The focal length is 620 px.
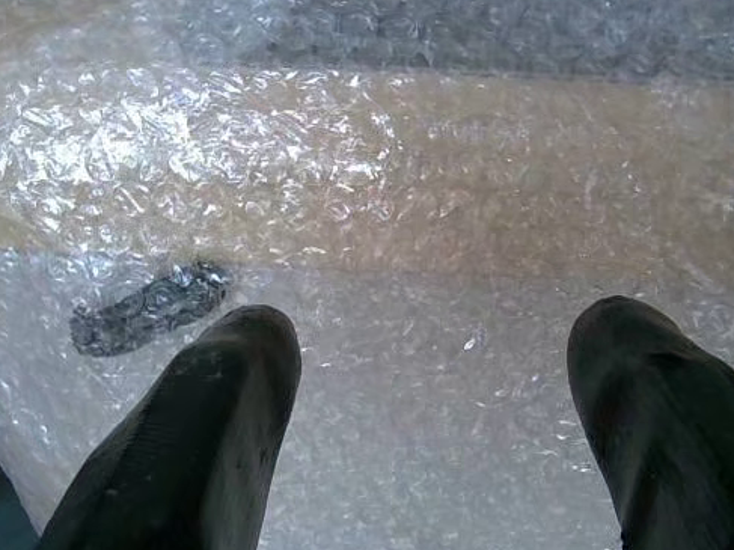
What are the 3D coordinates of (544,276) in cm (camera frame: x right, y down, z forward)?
(5.0, 0.0, 17.0)

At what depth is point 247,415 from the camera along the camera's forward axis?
0.075m

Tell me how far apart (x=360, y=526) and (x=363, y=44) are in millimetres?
160

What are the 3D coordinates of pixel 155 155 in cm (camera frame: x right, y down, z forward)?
(-5.6, -3.2, 17.0)

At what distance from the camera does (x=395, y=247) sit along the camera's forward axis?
6.79 inches

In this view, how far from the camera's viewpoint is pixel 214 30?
16.1cm

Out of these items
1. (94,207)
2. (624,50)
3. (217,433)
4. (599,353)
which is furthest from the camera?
(94,207)

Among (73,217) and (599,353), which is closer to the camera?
(599,353)

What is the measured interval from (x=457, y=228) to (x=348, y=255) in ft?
0.103

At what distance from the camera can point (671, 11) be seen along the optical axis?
15.7cm

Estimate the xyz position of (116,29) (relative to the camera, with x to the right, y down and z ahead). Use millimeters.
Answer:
(-64, -63, 164)

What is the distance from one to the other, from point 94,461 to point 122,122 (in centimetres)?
12.4

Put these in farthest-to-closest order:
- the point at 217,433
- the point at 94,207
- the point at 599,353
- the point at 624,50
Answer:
the point at 94,207
the point at 624,50
the point at 599,353
the point at 217,433

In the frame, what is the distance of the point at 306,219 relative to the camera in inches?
6.79

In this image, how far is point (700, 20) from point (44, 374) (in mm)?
220

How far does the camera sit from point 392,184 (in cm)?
16.5

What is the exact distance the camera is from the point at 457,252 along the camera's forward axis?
171 millimetres

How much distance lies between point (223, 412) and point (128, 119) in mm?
123

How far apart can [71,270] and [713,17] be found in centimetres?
19.0

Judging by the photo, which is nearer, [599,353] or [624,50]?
[599,353]

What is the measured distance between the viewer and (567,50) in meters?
0.156

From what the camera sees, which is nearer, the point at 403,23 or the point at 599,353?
the point at 599,353

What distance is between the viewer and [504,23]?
0.158 metres
